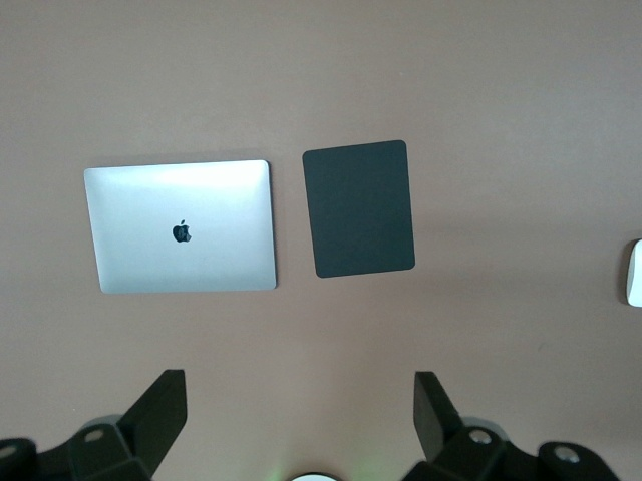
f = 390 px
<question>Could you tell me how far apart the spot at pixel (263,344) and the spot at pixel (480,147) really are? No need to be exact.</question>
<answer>about 49 cm</answer>
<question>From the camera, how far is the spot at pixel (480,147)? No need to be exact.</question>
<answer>about 61 cm</answer>
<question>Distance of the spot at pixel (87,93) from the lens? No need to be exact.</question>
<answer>about 61 cm</answer>
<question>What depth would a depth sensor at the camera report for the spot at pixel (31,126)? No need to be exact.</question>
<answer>about 63 cm</answer>
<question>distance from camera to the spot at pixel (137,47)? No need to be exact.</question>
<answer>about 60 cm</answer>
